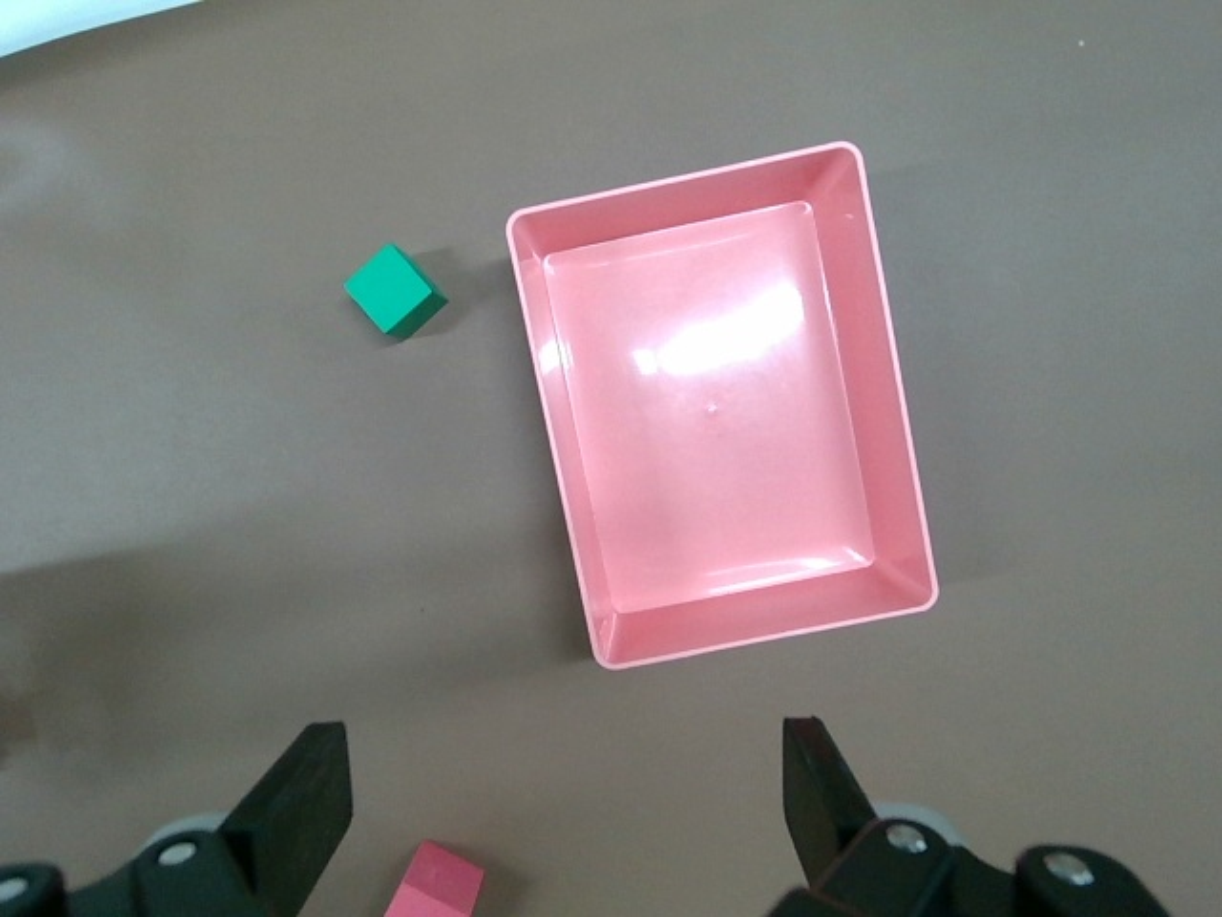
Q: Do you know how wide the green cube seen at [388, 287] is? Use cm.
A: approx. 5.9 cm
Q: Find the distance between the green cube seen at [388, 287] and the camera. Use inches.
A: approx. 21.5 in
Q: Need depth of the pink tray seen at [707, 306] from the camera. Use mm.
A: approx. 587 mm
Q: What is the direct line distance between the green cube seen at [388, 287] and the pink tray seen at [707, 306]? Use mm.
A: approx. 245 mm
